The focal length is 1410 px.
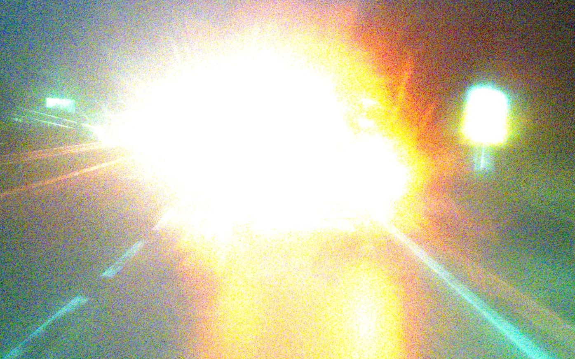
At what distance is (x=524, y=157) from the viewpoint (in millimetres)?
39790

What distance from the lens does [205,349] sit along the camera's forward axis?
9627 millimetres

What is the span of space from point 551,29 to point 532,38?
57cm

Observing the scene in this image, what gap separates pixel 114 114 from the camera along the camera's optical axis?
5416cm

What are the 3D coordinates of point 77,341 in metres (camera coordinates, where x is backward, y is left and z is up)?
(-9.72, 1.44, -1.10)

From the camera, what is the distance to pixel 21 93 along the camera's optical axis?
35.7m

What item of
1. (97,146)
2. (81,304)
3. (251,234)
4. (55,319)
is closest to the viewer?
(55,319)

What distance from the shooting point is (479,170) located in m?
39.9

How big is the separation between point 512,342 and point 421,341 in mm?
654

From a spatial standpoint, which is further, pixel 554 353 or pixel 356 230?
pixel 356 230

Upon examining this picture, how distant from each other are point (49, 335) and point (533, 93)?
30.9 meters

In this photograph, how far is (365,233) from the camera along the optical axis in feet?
55.0

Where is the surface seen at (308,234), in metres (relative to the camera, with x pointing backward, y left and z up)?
(-16.45, -0.25, -0.63)

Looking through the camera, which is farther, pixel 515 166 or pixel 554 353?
pixel 515 166

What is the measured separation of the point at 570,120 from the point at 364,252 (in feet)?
80.2

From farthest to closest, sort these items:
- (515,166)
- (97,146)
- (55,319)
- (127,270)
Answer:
(97,146) > (515,166) > (127,270) > (55,319)

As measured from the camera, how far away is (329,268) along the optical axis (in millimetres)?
16049

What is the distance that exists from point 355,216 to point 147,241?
278 cm

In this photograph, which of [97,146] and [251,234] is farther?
[97,146]

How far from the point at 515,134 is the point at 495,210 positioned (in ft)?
7.37

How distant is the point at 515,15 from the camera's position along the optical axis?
39.6m

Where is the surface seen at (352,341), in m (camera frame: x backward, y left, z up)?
(-9.94, -0.46, -1.14)

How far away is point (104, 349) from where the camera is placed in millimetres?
9716
